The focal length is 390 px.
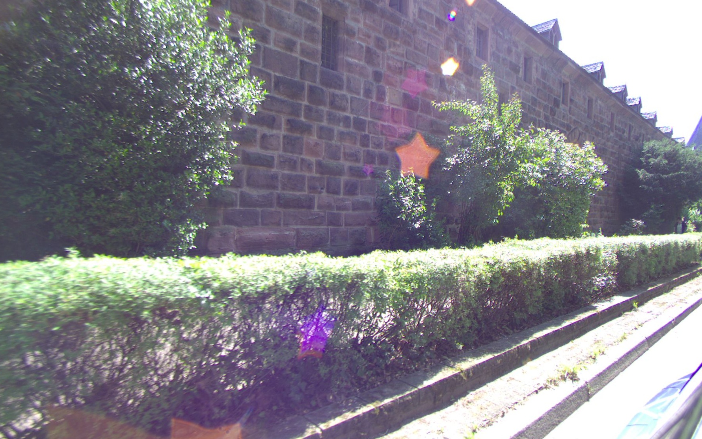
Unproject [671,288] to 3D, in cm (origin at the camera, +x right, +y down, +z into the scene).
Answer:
(616, 128, 778)

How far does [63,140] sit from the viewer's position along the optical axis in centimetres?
442

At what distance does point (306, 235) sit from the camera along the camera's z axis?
8926 mm

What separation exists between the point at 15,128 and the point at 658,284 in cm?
1007

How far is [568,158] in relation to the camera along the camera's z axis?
15054mm

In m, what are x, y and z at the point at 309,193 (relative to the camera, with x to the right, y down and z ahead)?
(-0.97, -0.59, 9.01)

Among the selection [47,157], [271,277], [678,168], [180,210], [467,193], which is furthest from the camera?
[678,168]

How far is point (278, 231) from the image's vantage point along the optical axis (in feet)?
27.7

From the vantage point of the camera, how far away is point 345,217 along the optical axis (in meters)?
9.77

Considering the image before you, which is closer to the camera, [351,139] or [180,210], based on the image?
[180,210]

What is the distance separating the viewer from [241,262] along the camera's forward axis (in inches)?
310

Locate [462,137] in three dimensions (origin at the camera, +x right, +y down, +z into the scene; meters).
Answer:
(3.70, -2.62, 13.16)

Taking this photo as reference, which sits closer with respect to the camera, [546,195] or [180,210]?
[180,210]

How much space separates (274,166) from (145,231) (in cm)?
364

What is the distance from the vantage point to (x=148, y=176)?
4962 mm

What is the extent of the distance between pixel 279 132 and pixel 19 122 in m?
4.71

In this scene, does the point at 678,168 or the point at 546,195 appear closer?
the point at 546,195

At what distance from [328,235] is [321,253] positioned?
1.46 ft

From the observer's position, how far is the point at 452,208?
13.0 m

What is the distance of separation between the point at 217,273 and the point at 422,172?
5.77 m

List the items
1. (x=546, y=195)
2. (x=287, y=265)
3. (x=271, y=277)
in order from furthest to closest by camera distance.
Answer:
(x=546, y=195)
(x=287, y=265)
(x=271, y=277)

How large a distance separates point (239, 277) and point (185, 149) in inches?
125

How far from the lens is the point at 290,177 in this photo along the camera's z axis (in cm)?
859
